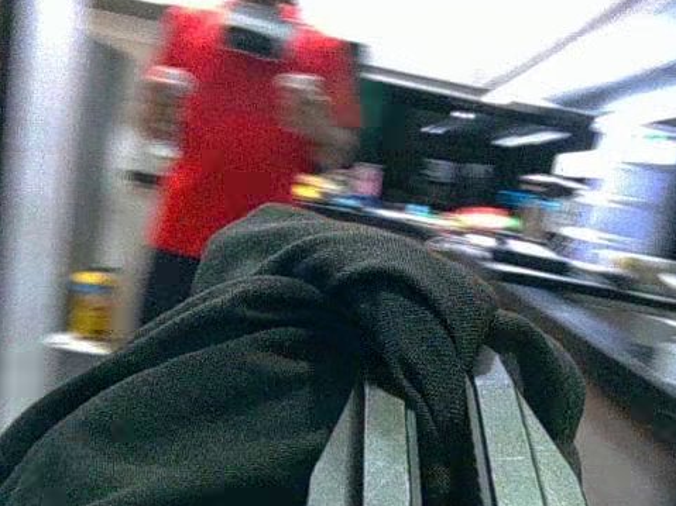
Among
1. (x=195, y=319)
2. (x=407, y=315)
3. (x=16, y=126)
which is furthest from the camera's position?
(x=16, y=126)

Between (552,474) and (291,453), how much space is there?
1.59 inches

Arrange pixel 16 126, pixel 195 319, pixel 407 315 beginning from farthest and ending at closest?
pixel 16 126 > pixel 195 319 > pixel 407 315

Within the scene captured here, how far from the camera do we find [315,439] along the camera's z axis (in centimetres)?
9.1

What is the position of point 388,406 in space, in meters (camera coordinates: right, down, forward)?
(0.007, 0.022, 0.080)

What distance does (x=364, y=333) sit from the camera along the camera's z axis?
94 mm

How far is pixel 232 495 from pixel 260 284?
39 millimetres

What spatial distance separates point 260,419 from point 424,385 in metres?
0.033

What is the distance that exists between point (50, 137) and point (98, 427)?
3.608 feet

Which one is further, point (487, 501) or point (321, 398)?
point (321, 398)

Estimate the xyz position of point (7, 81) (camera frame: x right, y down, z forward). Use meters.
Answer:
(-0.530, -0.276, 0.949)

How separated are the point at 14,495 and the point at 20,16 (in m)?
1.043

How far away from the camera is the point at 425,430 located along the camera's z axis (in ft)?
0.259

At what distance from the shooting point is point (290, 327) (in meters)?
0.104

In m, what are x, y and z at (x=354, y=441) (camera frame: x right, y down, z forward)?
(0.002, 0.026, 0.077)

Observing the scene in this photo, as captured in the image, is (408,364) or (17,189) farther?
(17,189)

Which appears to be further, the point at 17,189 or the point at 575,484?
the point at 17,189

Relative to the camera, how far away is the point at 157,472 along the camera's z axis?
0.097m

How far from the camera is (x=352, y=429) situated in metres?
0.079

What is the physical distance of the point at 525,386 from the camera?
4.11 inches

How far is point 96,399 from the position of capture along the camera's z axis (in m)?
0.111

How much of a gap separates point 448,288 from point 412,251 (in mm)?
11

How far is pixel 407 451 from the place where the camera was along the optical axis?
0.072 m
